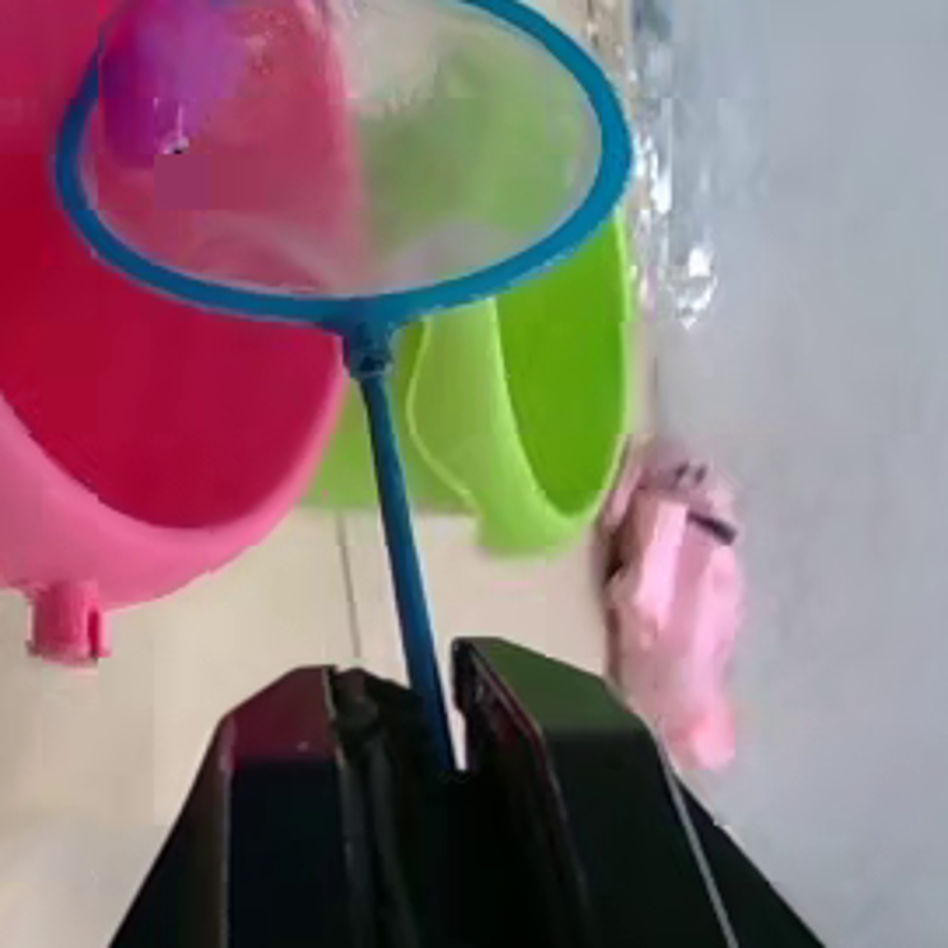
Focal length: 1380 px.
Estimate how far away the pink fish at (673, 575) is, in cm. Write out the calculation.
Physical span ≈ 17.4 cm
Edges: (666, 444), (684, 762)
Span in pixels = √((684 − 666)² + (762 − 444)²) = 319 px
Depth = focal length × physical span / span in pixels = 1380 × 17.4 / 319 = 75.3 cm
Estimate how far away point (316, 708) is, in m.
0.080
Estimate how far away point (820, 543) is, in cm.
78.2
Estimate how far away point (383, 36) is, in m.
0.193
